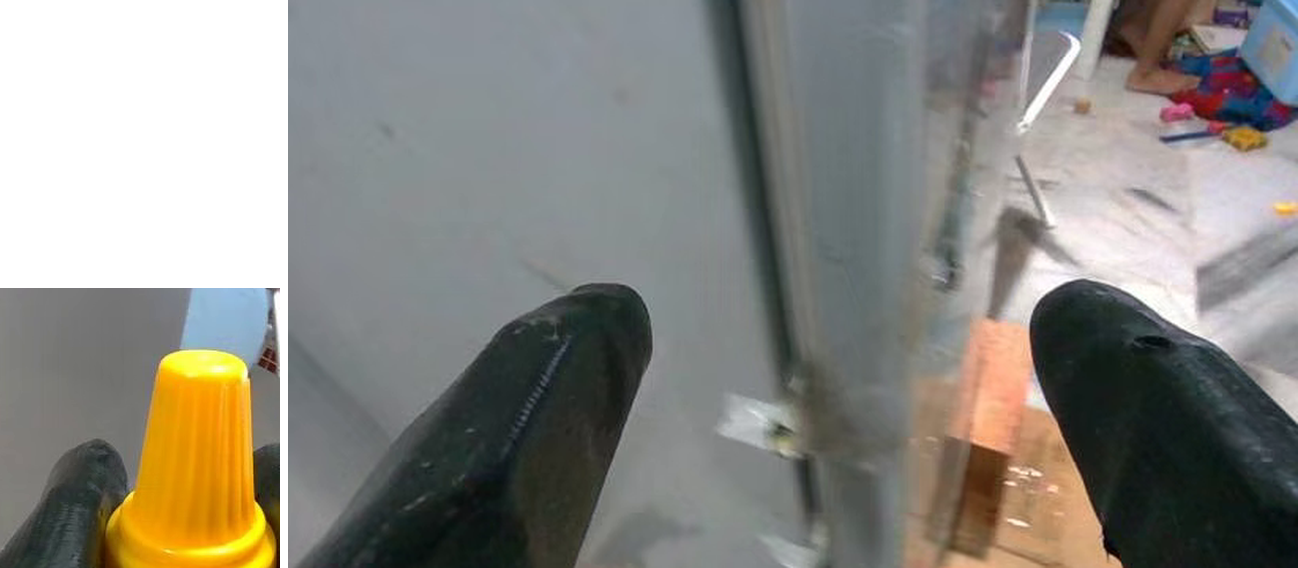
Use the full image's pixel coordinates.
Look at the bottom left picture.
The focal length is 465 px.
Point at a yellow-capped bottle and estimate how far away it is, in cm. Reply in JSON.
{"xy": [191, 529], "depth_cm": 6.6}
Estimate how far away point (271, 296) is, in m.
1.00
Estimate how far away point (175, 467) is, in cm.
6.6
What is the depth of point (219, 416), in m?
0.07
